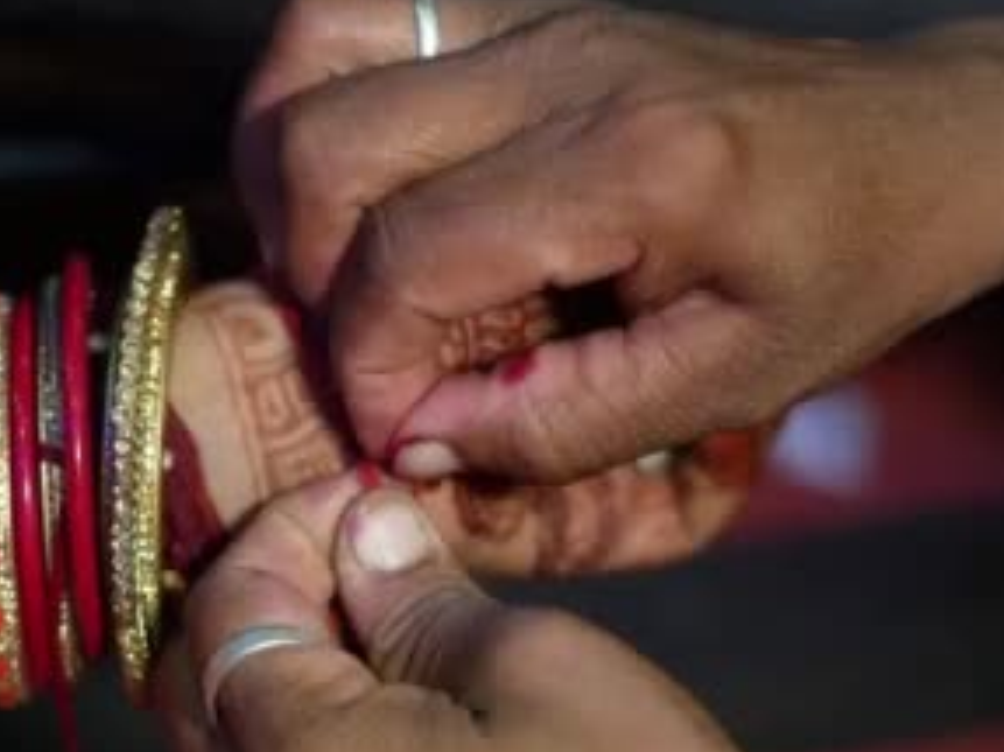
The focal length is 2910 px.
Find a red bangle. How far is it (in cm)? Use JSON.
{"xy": [82, 456], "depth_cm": 40.4}
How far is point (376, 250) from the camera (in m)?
0.384
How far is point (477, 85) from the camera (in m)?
0.387
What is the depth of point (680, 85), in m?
0.378
